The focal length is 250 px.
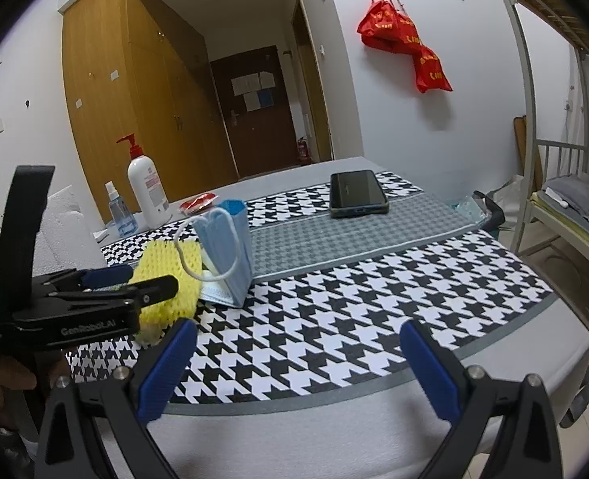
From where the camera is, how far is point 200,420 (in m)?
0.11

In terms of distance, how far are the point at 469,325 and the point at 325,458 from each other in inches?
4.97

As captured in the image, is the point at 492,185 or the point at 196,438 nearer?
the point at 196,438

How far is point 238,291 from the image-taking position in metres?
0.20

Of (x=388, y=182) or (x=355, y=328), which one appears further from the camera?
(x=388, y=182)

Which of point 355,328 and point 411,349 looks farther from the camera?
point 355,328

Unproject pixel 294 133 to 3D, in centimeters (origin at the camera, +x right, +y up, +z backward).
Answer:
(-1.0, 168.3, -366.7)

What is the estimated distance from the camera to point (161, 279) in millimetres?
167

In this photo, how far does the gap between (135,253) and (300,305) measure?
1.080ft

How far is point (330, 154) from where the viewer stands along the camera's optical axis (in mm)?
2756

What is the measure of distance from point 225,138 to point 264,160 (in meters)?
0.74

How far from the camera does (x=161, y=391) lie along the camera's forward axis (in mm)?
66

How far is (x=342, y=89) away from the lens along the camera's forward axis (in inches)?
51.02

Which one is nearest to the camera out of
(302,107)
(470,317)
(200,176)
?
(470,317)

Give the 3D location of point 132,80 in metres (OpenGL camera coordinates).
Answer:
(-1.036, 1.031, -1.061)

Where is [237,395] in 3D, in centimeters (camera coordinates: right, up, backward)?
(-3.6, -9.7, -12.8)

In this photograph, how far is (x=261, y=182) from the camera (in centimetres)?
52.6

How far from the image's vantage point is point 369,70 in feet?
3.44

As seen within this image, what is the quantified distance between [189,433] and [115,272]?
166 millimetres

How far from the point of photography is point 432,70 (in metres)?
0.96

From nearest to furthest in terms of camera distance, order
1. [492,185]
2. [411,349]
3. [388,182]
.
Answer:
[411,349] < [388,182] < [492,185]

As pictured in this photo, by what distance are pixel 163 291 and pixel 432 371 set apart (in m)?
0.18

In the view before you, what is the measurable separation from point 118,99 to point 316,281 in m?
1.70
